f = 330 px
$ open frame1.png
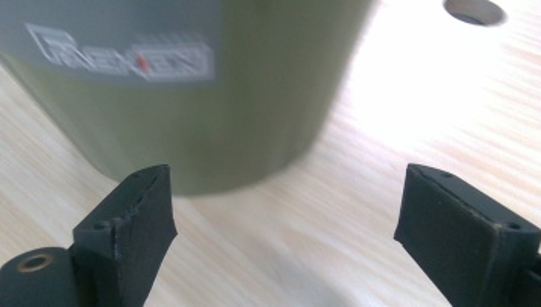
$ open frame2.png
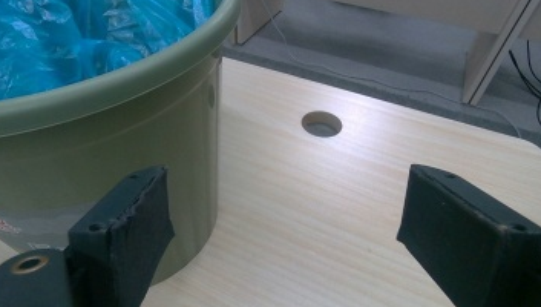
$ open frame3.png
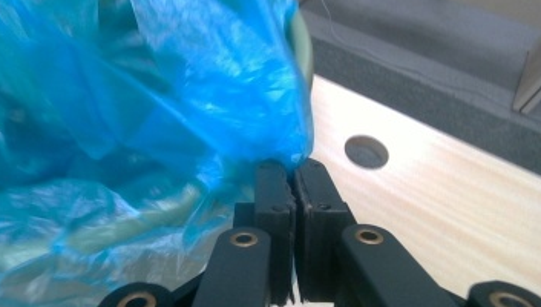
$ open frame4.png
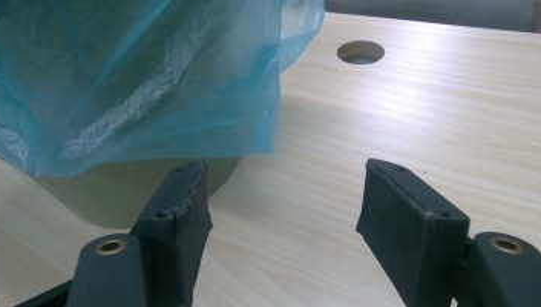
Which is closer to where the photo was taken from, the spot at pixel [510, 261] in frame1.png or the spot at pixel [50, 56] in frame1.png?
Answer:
The spot at pixel [510, 261] in frame1.png.
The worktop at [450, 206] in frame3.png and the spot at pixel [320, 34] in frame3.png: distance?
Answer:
About 1457 mm.
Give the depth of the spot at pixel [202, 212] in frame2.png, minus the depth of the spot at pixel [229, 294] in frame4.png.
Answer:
55 mm.
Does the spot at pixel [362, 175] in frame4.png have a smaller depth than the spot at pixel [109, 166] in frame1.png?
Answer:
No.
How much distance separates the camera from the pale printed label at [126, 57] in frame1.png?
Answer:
About 88 mm.
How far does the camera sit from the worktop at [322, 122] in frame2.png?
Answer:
About 430 mm.
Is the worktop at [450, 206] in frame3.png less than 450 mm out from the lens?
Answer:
Yes.
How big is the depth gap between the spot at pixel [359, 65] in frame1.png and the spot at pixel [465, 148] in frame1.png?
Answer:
About 40 mm.
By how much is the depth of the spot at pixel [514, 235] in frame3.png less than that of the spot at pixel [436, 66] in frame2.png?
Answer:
1424 mm.
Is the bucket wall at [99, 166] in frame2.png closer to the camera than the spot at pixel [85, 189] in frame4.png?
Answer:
Yes.
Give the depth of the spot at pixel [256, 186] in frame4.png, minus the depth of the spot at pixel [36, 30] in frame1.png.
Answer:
170 mm.
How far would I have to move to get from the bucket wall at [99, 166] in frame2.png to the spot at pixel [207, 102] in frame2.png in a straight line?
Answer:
About 69 mm.
